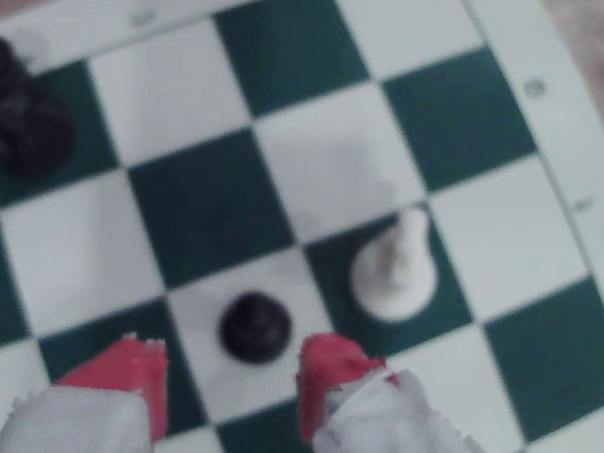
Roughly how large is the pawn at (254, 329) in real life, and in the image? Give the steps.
Physical size ~ 1.9 cm
Opposite edges: (229, 355), (281, 303)
Apparent size = sqrt((281 - 229)**2 + (355 - 303)**2) = 74 px
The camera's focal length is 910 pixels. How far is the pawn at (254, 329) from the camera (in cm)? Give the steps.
Depth = focal length * physical size / apparent size = 910 * 1.9 / 74 = 23.4 cm
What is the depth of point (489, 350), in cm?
22.8
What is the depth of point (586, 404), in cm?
22.0
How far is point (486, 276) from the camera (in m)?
0.234
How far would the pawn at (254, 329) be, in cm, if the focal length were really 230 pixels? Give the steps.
Depth = focal length * physical size / apparent size = 230 * 1.9 / 74 = 5.9 cm
